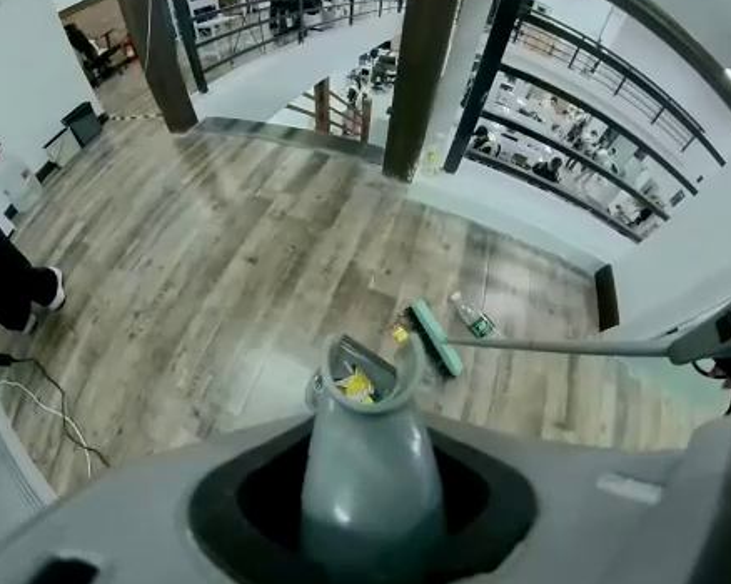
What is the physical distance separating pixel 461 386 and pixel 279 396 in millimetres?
539

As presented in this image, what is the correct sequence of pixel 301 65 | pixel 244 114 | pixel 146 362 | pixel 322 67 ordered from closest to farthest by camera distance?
pixel 146 362 → pixel 244 114 → pixel 301 65 → pixel 322 67

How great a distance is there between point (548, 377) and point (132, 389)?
1391mm

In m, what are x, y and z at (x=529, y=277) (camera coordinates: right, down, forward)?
(0.661, -0.056, 0.924)

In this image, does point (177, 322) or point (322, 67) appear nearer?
point (177, 322)

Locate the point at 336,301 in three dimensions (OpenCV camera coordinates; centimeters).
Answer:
(-9.4, 3.0, 80.4)

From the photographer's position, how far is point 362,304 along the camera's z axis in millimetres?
808

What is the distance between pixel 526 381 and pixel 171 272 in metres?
1.311

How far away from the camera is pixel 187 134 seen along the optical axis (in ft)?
3.884

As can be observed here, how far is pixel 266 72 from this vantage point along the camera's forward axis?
1.570 meters

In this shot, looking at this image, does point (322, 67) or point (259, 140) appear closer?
point (259, 140)

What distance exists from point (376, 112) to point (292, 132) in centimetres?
411.5

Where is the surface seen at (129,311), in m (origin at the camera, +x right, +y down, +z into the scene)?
(-0.862, 0.072, 0.703)

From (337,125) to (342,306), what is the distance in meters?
3.552

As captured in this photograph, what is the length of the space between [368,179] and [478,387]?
3.065ft

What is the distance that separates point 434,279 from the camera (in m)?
0.875

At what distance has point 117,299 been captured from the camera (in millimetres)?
715

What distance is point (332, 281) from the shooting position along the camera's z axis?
2.737 feet

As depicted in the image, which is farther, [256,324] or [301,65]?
[301,65]

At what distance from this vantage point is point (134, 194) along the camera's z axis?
37.27 inches

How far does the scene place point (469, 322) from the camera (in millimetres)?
808

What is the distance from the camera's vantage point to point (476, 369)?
74.7 cm

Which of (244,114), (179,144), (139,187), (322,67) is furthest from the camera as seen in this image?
(322,67)
